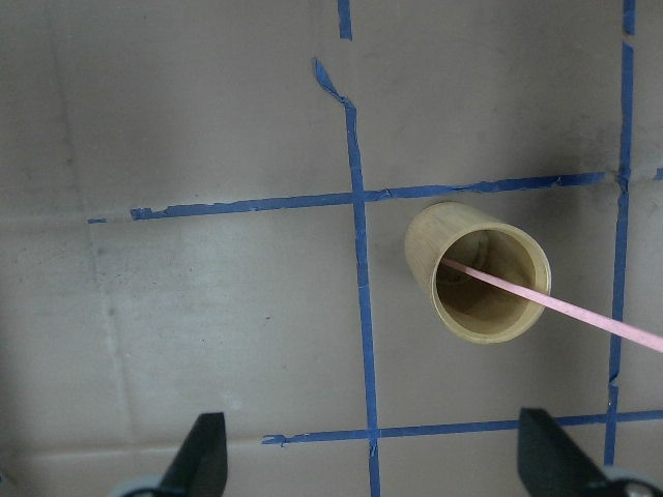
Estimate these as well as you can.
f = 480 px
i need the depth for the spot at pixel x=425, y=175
42.9 centimetres.

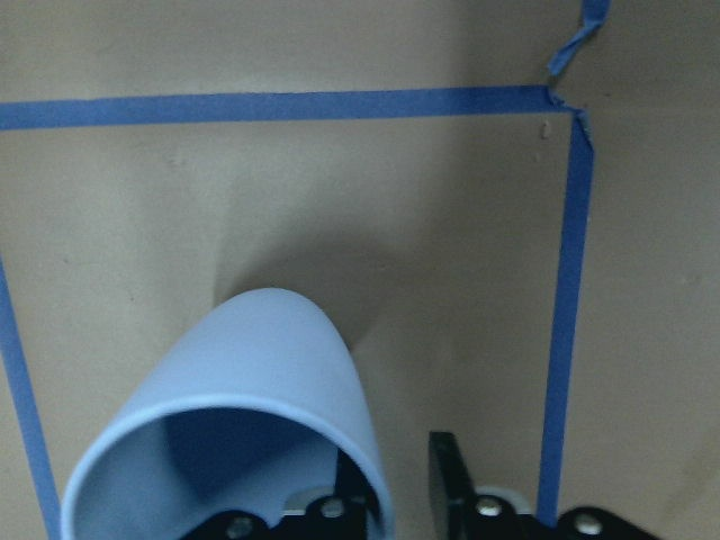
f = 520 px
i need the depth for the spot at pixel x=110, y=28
18.7 centimetres.

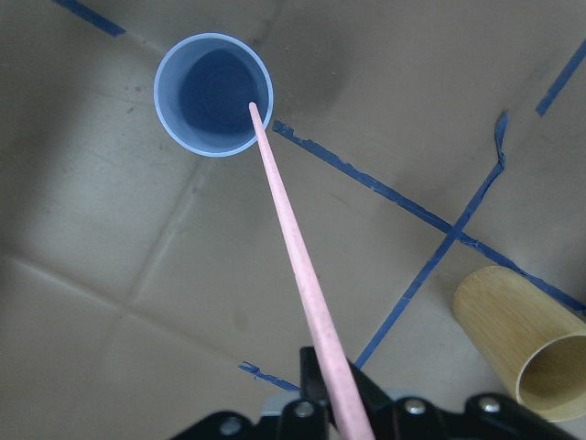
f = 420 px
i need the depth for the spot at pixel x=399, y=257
43.1 centimetres.

